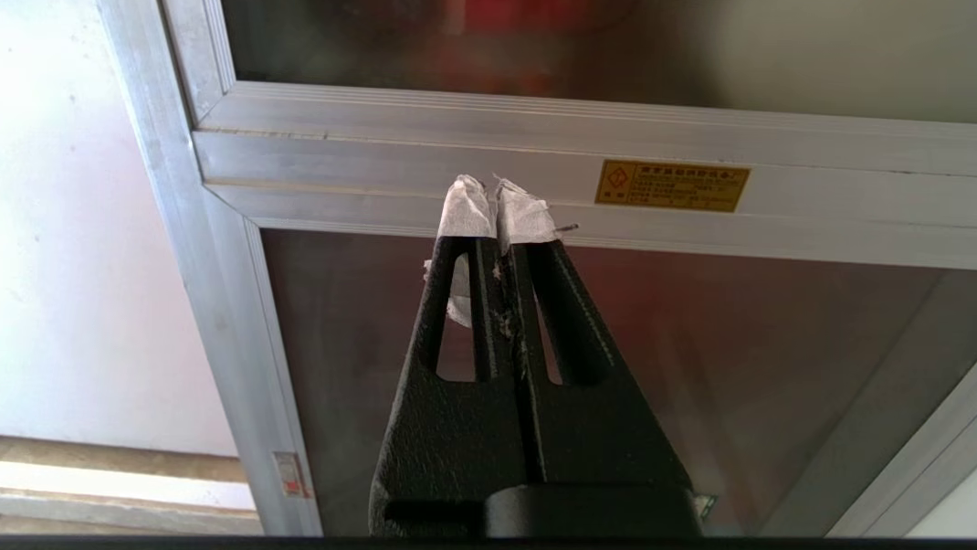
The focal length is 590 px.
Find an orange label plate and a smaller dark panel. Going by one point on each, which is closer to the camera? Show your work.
Orange label plate: at (673, 185), depth ≈ 36.9 cm
Smaller dark panel: at (678, 348), depth ≈ 46.5 cm
Comparison: 36.9 < 46.5
Closer: orange label plate
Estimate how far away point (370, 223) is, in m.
0.405
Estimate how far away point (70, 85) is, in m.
0.610
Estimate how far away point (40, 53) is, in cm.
59.0
